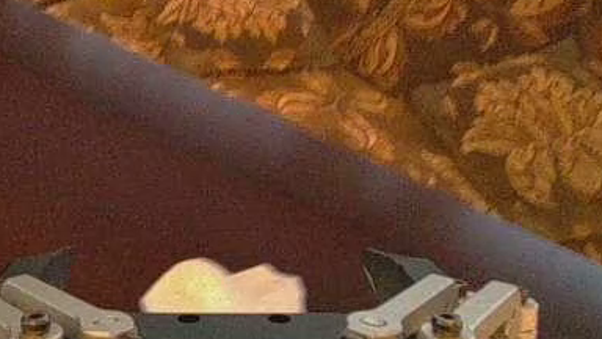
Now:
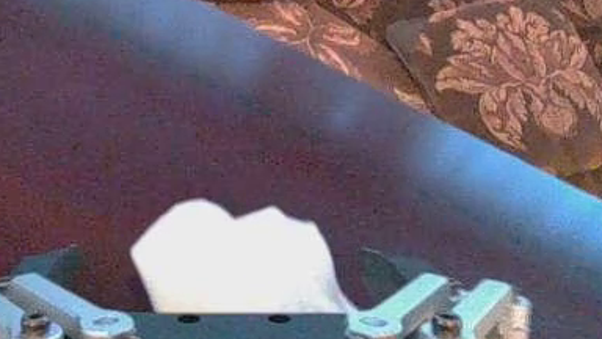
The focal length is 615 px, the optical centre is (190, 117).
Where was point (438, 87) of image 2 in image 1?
[464, 148]
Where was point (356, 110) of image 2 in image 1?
[349, 176]
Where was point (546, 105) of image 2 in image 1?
[574, 164]
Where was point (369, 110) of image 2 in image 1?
[361, 176]
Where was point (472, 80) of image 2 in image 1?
[498, 141]
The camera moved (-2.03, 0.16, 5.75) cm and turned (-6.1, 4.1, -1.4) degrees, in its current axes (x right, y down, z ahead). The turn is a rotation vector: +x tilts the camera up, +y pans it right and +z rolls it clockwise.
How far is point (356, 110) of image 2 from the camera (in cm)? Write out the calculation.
Same point in image 1: (349, 176)
Lens distortion: small
Corrected for the turn = (349, 176) rotated by (6.1, -4.1, 1.4) degrees = (301, 113)
Shift in x = 301 − 356 = -55 px
Pixels from centre = 301 − 190 = 111 px
Depth = (focal length × move right − pixels from centre × move ahead) / shift = (615 × (-2.03) − 111 × 5.75) / (-55) = (-1248.45 − 638.25) / (-55) = -1886.7 / (-55) = 34.3 cm
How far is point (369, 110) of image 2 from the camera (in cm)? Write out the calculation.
Same point in image 1: (361, 176)
Lens distortion: small
Corrected for the turn = (361, 176) rotated by (6.1, -4.1, 1.4) degrees = (313, 113)
Shift in x = 313 − 369 = -56 px
Pixels from centre = 313 − 190 = 123 px
Depth = (focal length × move right − pixels from centre × move ahead) / shift = (615 × (-2.03) − 123 × 5.75) / (-56) = (-1248.45 − 707.25) / (-56) = -1955.7 / (-56) = 34.9 cm
